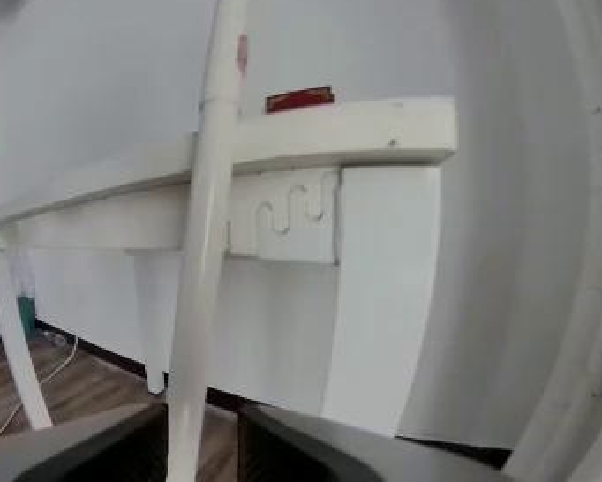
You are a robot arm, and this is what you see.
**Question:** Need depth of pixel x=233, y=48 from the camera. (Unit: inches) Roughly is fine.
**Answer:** about 5 inches

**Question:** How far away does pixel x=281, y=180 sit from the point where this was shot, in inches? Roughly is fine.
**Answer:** about 6 inches

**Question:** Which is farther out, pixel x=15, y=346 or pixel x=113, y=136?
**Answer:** pixel x=113, y=136

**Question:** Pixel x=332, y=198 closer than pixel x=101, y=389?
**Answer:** yes

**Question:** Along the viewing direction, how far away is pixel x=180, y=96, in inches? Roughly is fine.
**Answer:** about 30 inches

